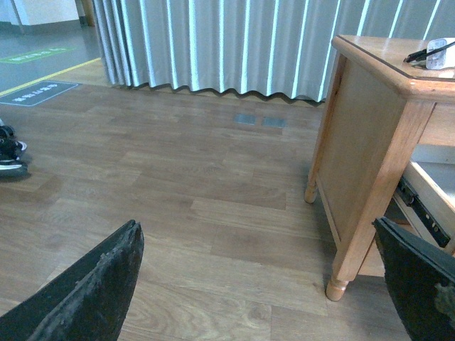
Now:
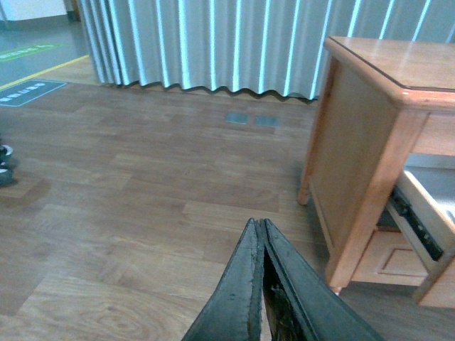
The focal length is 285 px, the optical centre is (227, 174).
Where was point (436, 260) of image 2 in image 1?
[443, 246]
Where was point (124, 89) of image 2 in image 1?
[134, 91]
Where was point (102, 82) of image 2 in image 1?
[113, 83]
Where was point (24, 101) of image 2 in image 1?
[38, 101]
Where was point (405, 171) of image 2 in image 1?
[412, 162]
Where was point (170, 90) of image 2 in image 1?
[179, 92]
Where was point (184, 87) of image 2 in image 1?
[193, 88]
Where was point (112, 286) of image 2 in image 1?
hidden
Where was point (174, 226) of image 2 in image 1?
[183, 221]
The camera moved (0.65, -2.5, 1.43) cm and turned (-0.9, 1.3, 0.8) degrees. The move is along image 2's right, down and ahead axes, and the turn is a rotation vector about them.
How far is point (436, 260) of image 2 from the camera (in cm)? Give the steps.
In image 1: (443, 246)
Lens distortion: small
With the camera's turn undone = (443, 246) rotated by (0.9, -1.3, -0.8) degrees = (433, 237)
Shift in y = 237 - 260 = -23 px
Pixels from centre = 237 - 174 = 63 px
Depth = (focal length · move down - pixels from centre · move ahead) / shift = (285 · (-2.5) - 63 · 1.43) / (-23) = (-712.5 - 90.09) / (-23) = -802.59 / (-23) = 34.9 cm
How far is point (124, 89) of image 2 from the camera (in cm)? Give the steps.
In image 1: (134, 91)
Lens distortion: small
With the camera's turn undone = (134, 91) rotated by (0.9, -1.3, -0.8) degrees = (125, 87)
Shift in y = 87 - 89 = -2 px, too small to triangulate
Depth ≈ 214.4 cm
